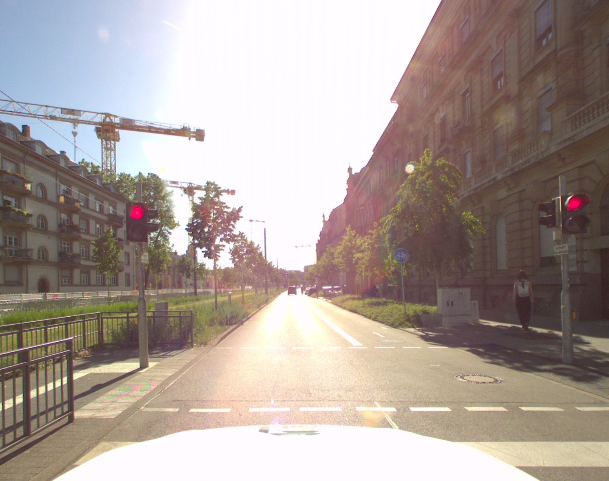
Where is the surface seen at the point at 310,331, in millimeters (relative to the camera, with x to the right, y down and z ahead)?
(175, 3186, 12711)

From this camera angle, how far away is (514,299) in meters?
11.9

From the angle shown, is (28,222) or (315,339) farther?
(28,222)

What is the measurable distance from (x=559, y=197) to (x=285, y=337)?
12117 mm

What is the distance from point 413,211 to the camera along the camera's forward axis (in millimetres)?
16866

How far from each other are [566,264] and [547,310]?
235 centimetres

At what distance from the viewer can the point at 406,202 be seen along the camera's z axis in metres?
16.2

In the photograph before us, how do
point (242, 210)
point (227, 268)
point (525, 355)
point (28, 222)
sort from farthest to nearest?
point (227, 268) → point (28, 222) → point (242, 210) → point (525, 355)

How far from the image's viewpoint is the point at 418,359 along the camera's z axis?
7651 mm

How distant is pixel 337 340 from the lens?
10.4m

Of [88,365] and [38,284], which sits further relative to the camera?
[38,284]

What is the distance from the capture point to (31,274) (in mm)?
33778

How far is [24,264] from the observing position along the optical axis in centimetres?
3265

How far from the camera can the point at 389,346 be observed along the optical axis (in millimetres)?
9437

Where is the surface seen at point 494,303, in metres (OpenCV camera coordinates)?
(9.79, 3.29, 19.35)

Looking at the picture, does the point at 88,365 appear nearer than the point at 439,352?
Yes

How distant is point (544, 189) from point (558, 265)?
3.12 meters

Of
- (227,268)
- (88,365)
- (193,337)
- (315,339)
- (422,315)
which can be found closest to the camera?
(88,365)

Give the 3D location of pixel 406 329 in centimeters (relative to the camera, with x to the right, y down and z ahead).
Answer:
(374, 325, 1349)

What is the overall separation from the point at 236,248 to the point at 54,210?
25385 millimetres

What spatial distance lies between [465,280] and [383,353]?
1613 cm

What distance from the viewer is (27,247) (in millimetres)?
33742

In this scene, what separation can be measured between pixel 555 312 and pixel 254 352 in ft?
42.1
